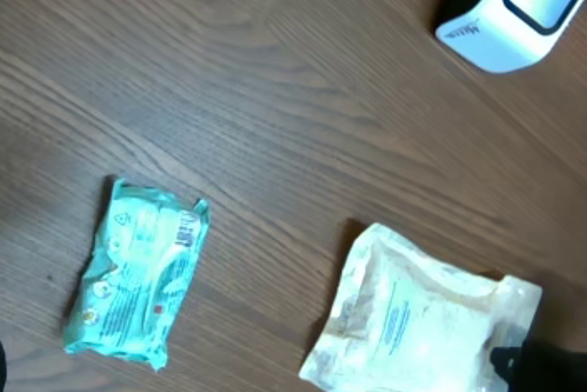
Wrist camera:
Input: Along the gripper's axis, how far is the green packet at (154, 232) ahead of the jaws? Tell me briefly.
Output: Approximately 9.7 in.
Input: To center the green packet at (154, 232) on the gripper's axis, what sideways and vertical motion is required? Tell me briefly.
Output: The gripper should go 2.7 in left and 5.2 in down.
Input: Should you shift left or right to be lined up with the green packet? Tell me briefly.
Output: Confirmed: left.
